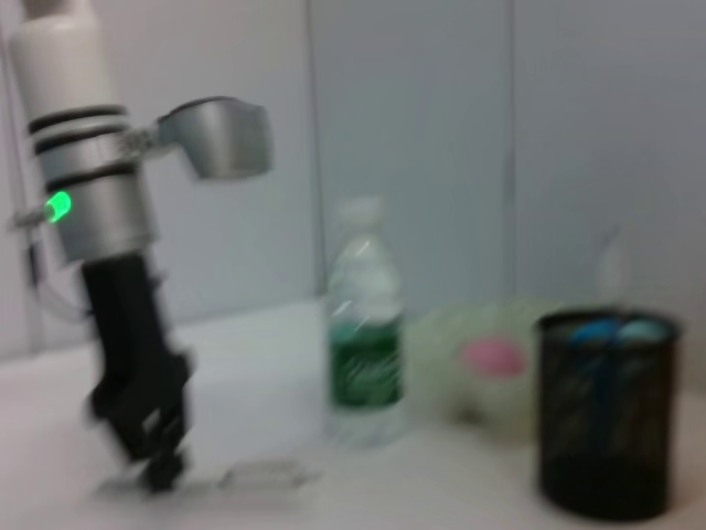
Find which of pixel (273, 183) and the pen holder seen at (605, 414) lies farther from the camera.
Measured from the camera, the farther of pixel (273, 183) and the pen holder seen at (605, 414) is pixel (273, 183).
Is the bottle seen at (362, 330) nearer the camera than pixel (534, 39) is? Write 1 for yes and 0 for no.
1
Can you estimate how far pixel (120, 274) is from the bottle seen at (362, 330)?
A straight line from the bottle seen at (362, 330) to pixel (120, 274) would be 170 mm long.
Determine the additional camera distance of pixel (247, 266) over pixel (500, 493).
Relative to pixel (500, 493), pixel (247, 266) is further back by 548 mm.
Say the depth of pixel (120, 274).
The distance between the lens and pixel (120, 274) is 397 mm.
Tell me how far into the scene pixel (628, 451) sits, measured from the camera.
Measured from the camera, pixel (628, 451) is 375 mm away.
From this vantage point, how far off is pixel (308, 33)?
In this image, the depth of pixel (308, 33) is roughly 967 mm.
